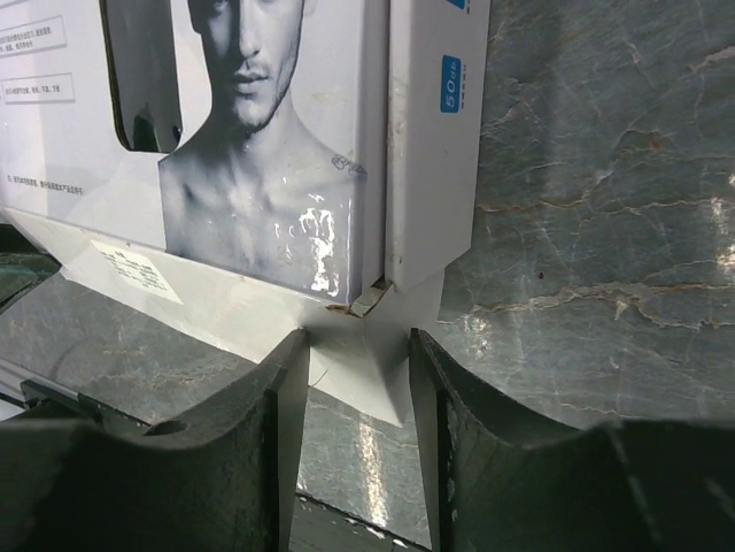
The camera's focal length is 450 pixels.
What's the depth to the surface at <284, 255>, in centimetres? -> Around 13.1 cm
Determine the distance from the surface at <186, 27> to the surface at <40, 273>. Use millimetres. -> Around 208 mm
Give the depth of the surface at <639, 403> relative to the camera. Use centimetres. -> Around 16.0 cm
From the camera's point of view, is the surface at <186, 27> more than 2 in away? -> Yep
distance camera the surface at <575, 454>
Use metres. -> Around 0.039 m
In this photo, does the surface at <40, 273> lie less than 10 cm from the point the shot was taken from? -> Nope
